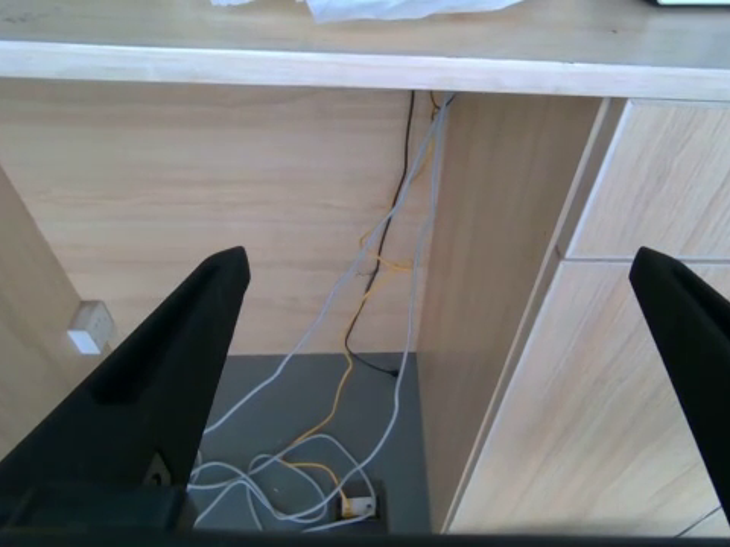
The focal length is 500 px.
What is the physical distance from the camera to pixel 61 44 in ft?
0.869

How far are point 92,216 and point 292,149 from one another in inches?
15.97

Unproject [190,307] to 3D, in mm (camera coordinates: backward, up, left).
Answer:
(-103, -7, 35)

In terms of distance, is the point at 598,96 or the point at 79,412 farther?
the point at 598,96

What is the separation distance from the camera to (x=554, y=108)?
36.4 centimetres

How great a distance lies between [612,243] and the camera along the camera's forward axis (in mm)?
365

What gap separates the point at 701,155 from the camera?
0.995 feet

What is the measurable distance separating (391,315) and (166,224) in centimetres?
49.5

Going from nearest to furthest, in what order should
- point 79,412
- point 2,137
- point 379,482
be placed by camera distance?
point 79,412 < point 2,137 < point 379,482

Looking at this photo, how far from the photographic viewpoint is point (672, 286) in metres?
0.107

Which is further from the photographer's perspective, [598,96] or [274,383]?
[274,383]

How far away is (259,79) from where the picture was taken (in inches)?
10.60

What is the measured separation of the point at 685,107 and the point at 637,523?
31.17 inches

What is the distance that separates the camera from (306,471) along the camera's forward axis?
3.447ft

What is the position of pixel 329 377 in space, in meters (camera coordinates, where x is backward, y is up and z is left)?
(-1.176, -0.248, 0.085)

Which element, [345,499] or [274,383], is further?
[274,383]

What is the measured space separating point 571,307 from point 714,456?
1.098ft

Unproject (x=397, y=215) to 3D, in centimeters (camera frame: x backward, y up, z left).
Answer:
(-91.3, 10.5, -5.9)

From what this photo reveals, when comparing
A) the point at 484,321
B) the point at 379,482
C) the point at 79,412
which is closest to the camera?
the point at 79,412

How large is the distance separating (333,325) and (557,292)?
802mm

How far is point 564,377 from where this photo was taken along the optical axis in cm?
47.8

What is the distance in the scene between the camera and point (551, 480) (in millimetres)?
658

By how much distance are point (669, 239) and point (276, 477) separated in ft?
3.020
